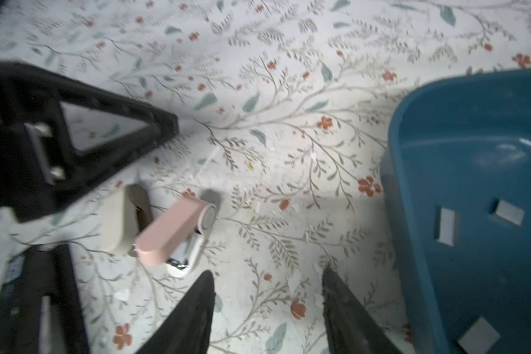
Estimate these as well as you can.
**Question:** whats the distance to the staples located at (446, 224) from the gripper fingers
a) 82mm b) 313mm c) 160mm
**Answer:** c

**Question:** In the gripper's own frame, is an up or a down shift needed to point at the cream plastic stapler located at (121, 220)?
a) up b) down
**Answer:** b

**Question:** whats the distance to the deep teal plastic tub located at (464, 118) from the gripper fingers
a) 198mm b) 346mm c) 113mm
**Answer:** a

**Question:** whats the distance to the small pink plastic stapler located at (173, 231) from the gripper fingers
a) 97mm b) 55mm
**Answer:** a

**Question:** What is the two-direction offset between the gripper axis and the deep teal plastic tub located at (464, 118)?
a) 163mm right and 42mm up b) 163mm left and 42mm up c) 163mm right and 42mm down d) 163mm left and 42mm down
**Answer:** a

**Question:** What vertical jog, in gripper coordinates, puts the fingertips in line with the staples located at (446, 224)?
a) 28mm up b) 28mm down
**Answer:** b

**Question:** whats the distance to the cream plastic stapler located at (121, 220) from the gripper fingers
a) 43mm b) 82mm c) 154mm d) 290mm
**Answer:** c

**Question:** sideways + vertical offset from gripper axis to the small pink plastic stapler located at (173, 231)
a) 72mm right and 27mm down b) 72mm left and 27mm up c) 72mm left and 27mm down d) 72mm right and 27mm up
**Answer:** c

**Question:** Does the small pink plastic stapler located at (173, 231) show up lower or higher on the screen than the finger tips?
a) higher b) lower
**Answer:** a

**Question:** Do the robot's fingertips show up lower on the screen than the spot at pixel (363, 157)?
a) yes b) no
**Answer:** a

